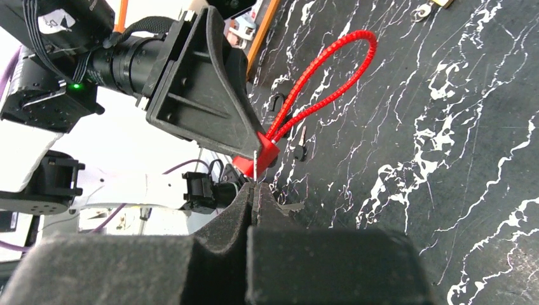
The forward offset of the key seen at 300,150 from the gripper's fingertips along the approach axis is 238 millimetres.
The left/right gap between the gripper fingers and the key seen at 300,150 measures 65 millimetres right.
